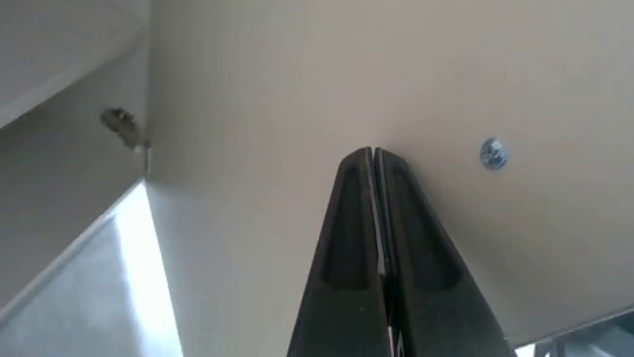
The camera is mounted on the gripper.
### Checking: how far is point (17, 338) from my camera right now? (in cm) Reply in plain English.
In this image, the depth of point (17, 338) is roughly 60.5cm.

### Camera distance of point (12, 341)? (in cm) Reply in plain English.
Seen from the camera, point (12, 341) lies at a depth of 60.2cm.

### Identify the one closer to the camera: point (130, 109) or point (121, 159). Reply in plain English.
In this photo, of point (130, 109) and point (121, 159), the one closer to the camera is point (130, 109).

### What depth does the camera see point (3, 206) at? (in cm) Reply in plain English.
The scene depth at point (3, 206) is 57.1cm.

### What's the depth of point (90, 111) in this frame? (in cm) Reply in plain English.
From the lens, point (90, 111) is about 60.7cm away.

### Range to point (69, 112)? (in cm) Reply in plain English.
The camera is separated from point (69, 112) by 63.3cm.

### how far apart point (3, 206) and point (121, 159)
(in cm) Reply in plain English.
The distance separating point (3, 206) and point (121, 159) is roughly 16.1cm.

